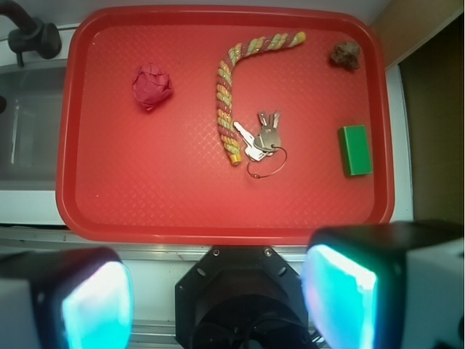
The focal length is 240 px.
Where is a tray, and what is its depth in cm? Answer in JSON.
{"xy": [144, 177], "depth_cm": 29.0}
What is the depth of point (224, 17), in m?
0.30
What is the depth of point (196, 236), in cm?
27.5
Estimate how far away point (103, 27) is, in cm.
30.4
